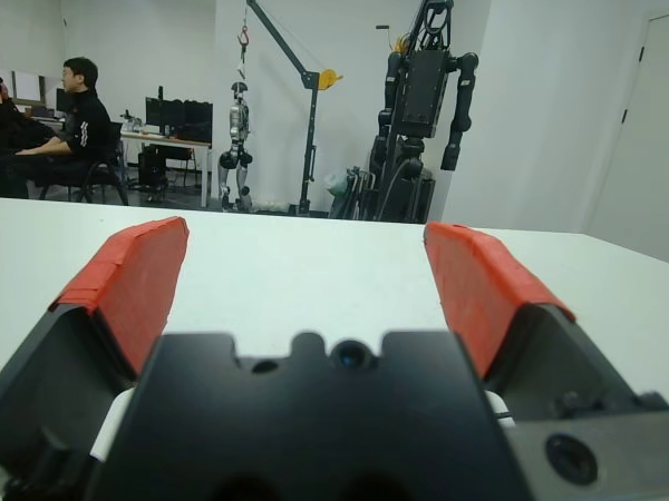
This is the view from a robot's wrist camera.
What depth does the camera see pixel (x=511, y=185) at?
Pixel (x=511, y=185) sits about 264.5 centimeters away.
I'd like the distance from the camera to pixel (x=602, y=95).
That's 249.0 centimeters.
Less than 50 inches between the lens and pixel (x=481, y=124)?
No.
